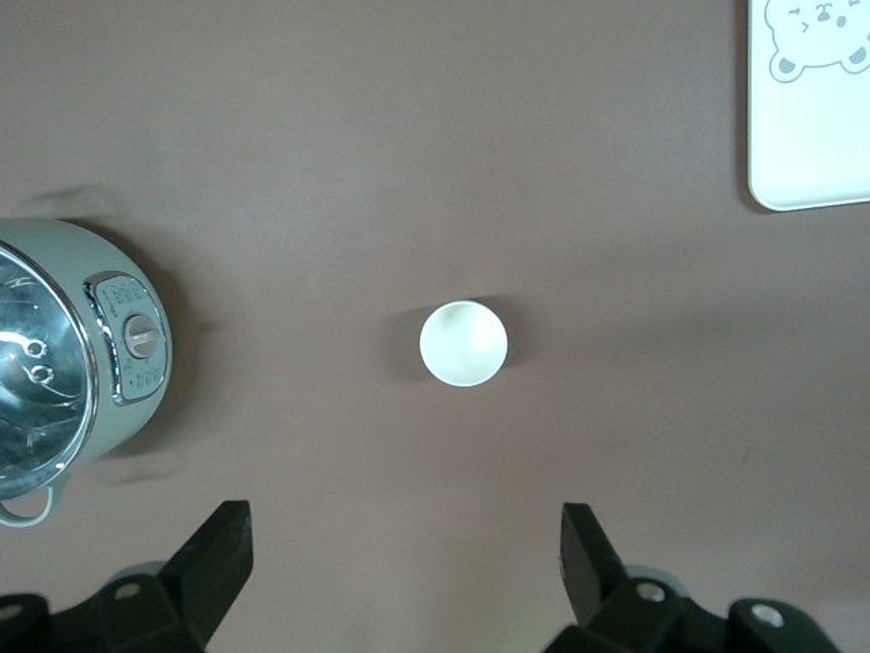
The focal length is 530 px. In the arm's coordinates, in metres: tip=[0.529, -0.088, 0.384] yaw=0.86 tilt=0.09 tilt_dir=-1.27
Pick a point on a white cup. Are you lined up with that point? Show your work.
White cup: pixel (464, 336)
Where the gripper would land: (445, 341)
Gap right in the picture ≈ 0.017 m
Gap up in the picture ≈ 0.002 m
Picture right, in the arm's axes = (cos(yaw), sin(yaw)) = (cos(0.86), sin(0.86)) = (0.652, 0.758)
Picture up, in the arm's axes = (-sin(yaw), cos(yaw)) = (-0.758, 0.652)
Move = gap right × picture right + gap up × picture up = 0.017 × (0.652, 0.758) + 0.002 × (-0.758, 0.652) = (0.010, 0.014) m
Goal = tip + move = (0.529, -0.088) + (0.010, 0.014) = (0.539, -0.074) m
Distance to move = √(0.010² + 0.014²) = 0.017 m
Lined up (within 0.02 m)? 0.017 < 0.02, so yes
